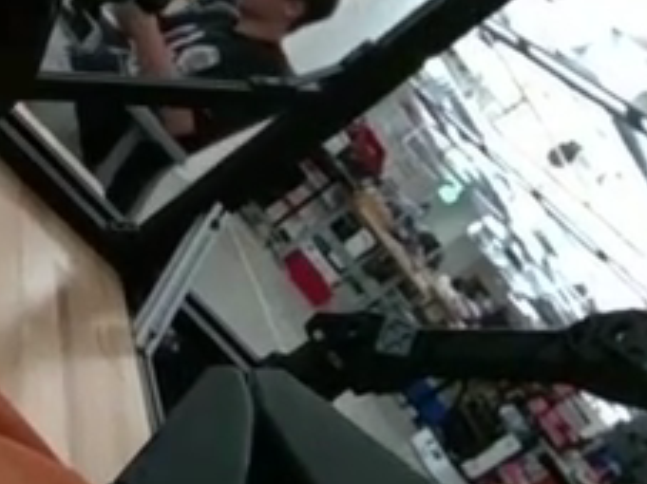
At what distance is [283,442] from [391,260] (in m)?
4.281

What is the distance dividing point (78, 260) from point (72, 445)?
281mm

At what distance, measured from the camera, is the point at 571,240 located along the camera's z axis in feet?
15.351

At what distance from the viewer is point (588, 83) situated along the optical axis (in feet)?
15.332

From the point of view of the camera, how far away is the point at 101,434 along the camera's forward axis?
1.932 ft

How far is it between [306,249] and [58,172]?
3.563 metres

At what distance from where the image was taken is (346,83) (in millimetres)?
836

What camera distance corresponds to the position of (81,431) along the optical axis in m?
0.564

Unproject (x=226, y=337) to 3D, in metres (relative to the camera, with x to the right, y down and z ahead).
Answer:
(-0.107, 0.103, 0.993)

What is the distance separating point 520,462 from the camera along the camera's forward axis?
421.2 centimetres

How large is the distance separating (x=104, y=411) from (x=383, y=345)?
15.42 inches

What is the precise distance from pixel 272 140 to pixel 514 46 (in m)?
4.155

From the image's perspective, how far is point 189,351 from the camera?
95.4cm

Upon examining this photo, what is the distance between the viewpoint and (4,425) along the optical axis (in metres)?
0.429

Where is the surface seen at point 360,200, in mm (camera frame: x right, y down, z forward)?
(155, -194, 4453)

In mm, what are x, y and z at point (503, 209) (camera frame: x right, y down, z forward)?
(853, -159, 4726)

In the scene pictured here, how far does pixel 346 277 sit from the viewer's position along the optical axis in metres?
4.360
